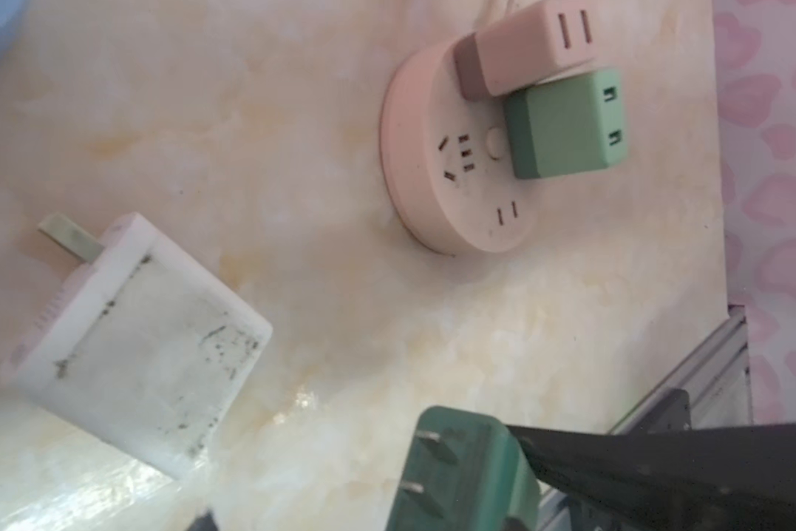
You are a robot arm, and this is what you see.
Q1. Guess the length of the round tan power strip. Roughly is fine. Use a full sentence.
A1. Based on the photo, the length of the round tan power strip is estimated at 9 cm.

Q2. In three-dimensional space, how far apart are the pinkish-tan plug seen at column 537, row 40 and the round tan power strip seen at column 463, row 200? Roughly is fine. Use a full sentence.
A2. The distance separating the pinkish-tan plug seen at column 537, row 40 and the round tan power strip seen at column 463, row 200 is roughly 7 cm.

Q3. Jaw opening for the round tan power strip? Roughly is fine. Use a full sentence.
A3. The span of the round tan power strip from edge to edge is 6 cm.

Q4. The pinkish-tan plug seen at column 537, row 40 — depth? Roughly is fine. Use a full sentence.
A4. The estimated depth of the pinkish-tan plug seen at column 537, row 40 from the camera is 19 cm.

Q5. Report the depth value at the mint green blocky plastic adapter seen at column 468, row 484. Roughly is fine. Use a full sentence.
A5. The estimated depth of the mint green blocky plastic adapter seen at column 468, row 484 from the camera is 11 cm.

